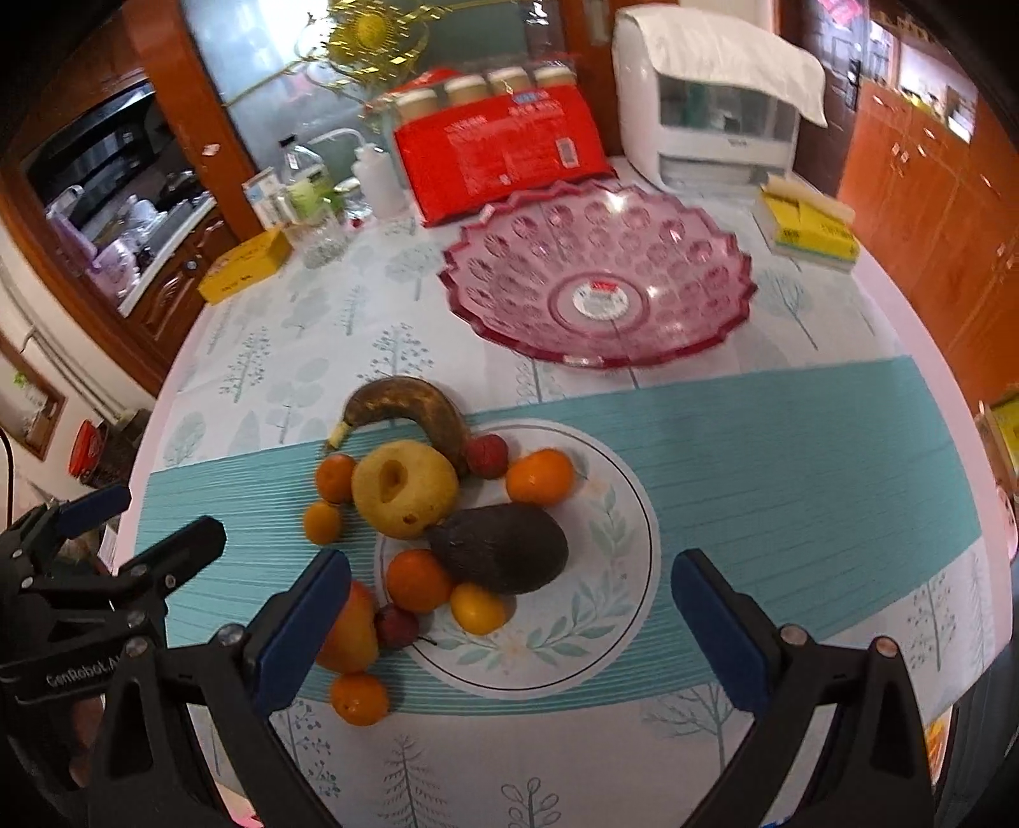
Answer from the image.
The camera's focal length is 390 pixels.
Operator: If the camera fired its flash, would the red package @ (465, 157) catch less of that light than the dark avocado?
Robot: Yes.
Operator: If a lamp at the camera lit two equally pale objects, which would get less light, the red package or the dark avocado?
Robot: The red package.
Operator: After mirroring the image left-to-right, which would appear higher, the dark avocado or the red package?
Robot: The red package.
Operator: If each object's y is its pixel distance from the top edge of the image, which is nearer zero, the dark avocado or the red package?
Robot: The red package.
